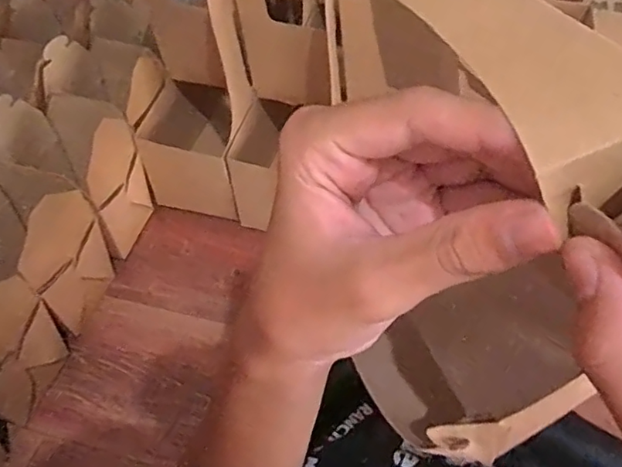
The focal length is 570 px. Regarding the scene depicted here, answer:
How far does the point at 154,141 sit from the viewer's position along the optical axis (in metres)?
0.59

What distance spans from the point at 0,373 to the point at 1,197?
16.6 centimetres

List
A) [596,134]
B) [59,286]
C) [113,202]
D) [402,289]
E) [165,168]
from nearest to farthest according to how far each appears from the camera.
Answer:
[596,134]
[402,289]
[59,286]
[113,202]
[165,168]

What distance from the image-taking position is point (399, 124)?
0.15 meters

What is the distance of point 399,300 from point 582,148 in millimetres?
64

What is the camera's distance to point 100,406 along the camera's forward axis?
475 millimetres

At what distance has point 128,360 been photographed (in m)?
0.50

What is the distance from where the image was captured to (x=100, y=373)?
49.1 centimetres

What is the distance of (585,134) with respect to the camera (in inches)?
5.06

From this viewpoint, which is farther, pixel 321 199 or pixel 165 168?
pixel 165 168

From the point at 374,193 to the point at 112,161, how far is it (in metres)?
0.36

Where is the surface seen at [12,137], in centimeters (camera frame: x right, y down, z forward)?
(-25.8, -8.3, 50.3)

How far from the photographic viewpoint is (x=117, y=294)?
0.54 meters

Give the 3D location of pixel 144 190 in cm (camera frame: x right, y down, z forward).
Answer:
(-16.3, -4.2, 56.5)

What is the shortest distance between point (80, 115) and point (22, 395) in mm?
266

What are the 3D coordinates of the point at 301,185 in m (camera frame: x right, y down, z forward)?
(-0.003, -0.015, 0.173)

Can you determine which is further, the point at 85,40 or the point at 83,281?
the point at 85,40

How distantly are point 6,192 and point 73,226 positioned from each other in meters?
0.09

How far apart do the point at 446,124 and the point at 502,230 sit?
3.0cm

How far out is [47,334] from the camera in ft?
1.50

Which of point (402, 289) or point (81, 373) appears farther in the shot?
point (81, 373)

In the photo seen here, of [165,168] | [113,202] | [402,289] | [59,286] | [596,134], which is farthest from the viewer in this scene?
[165,168]

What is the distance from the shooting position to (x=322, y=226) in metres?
0.17
